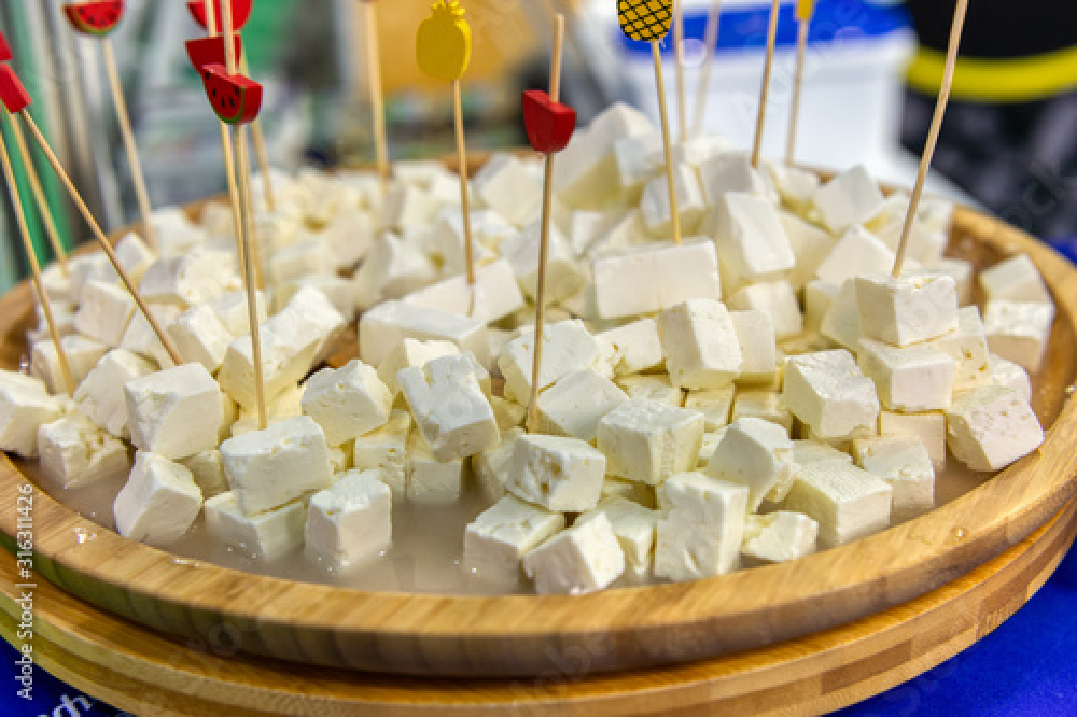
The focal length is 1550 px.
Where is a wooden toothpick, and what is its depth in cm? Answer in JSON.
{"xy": [130, 143], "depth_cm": 46.3}
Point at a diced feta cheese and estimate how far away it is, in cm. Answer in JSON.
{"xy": [698, 526], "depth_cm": 34.1}
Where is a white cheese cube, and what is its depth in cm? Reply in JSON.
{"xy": [416, 326], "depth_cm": 42.3}
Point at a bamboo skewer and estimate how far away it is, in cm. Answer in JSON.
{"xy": [546, 229], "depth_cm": 36.3}
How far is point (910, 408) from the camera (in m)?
0.39
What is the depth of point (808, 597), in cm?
32.6
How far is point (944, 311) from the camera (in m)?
0.40
